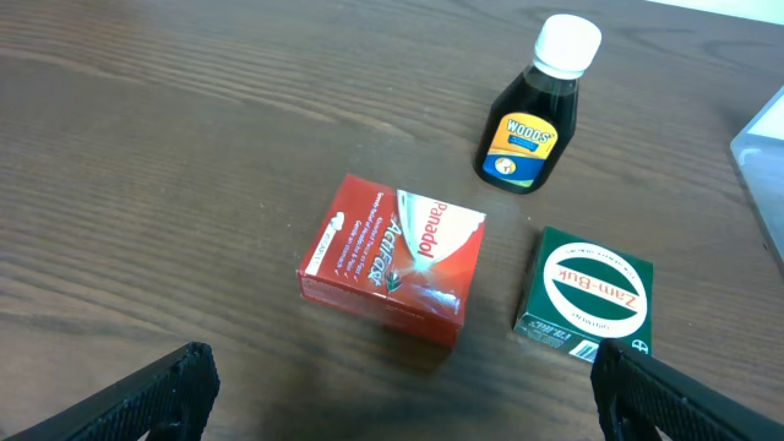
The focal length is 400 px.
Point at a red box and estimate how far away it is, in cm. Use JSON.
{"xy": [387, 265], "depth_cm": 20.4}
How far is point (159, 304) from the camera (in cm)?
21.2
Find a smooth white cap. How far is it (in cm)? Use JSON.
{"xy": [570, 36], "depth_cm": 20.3}
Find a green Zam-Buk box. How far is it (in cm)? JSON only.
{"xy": [586, 304], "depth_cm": 20.7}
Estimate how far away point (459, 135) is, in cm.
31.5
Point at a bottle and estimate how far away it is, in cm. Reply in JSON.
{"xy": [532, 120], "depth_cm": 23.4}
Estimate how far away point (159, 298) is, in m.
0.215
